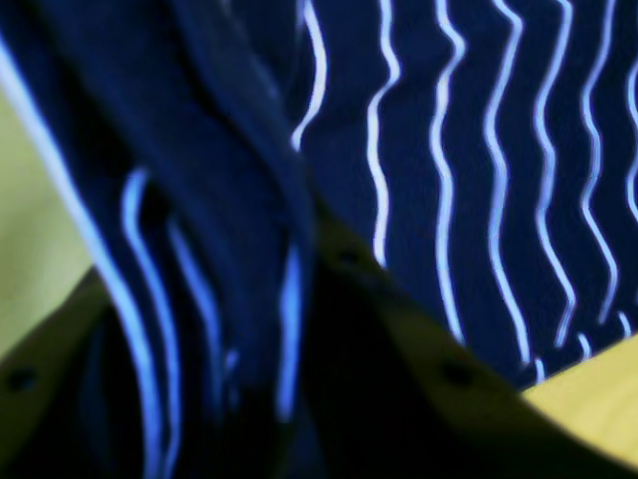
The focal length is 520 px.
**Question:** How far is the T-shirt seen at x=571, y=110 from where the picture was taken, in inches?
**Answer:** 8.6 in

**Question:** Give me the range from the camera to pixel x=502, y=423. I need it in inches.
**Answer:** 2.6 in

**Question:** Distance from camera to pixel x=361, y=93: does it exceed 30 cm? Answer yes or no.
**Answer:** no

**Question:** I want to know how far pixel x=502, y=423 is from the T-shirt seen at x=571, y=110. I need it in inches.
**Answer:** 7.3 in

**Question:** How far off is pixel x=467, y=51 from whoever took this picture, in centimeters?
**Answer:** 18.2 cm

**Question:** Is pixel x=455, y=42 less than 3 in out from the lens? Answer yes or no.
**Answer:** no

